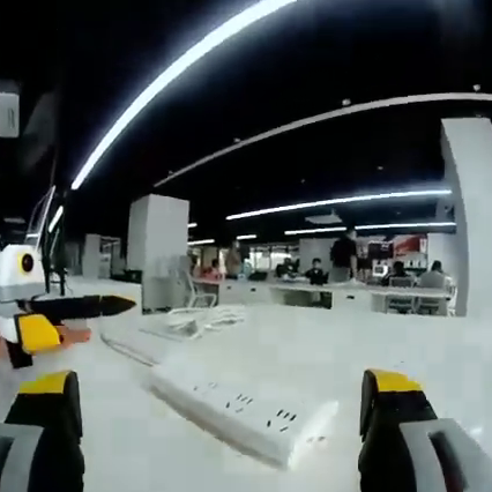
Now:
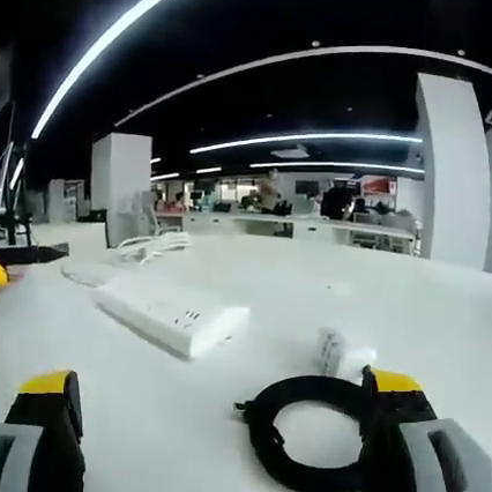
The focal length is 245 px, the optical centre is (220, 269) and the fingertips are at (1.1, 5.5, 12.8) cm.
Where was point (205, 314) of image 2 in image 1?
[300, 414]
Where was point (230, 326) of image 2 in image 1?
[323, 426]
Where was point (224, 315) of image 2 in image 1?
[318, 415]
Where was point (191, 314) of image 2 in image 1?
[285, 415]
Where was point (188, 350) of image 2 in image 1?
[284, 458]
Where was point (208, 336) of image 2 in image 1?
[303, 439]
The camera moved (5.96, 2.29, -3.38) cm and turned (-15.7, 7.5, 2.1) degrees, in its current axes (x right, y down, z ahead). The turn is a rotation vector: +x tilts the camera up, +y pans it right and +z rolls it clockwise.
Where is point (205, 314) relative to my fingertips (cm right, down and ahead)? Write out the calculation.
Same point in image 1: (300, 414)
Lens distortion: too large to triangulate
Depth ≈ 23.3 cm
Right of the camera = (x − centre x) × depth ÷ focal length = (205 − 220) × 23.3 ÷ 245 = -1.4 cm
Down from the camera = (y − centre y) × depth ÷ focal length = (314 − 269) × 23.3 ÷ 245 = 4.3 cm
From the fingertips = (right, down, depth) − fingertips = (-1.4, 4.3, 23.3) − (1.1, 5.5, 12.8) = (-2.5, -1.2, 10.5) cm
Would the fingertips close on that exact spot? no
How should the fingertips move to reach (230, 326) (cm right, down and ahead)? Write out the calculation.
Same point in image 1: (323, 426)
Lens distortion: too large to triangulate
Depth ≈ 25.0 cm
Right of the camera = (x − centre x) × depth ÷ focal length = (230 − 220) × 25.0 ÷ 245 = 1.0 cm
Down from the camera = (y − centre y) × depth ÷ focal length = (326 − 269) × 25.0 ÷ 245 = 5.8 cm
From the fingertips = (right, down, depth) − fingertips = (1.0, 5.8, 25.0) − (1.1, 5.5, 12.8) = (-0.1, 0.3, 12.2) cm
Would the fingertips close on that exact spot? no
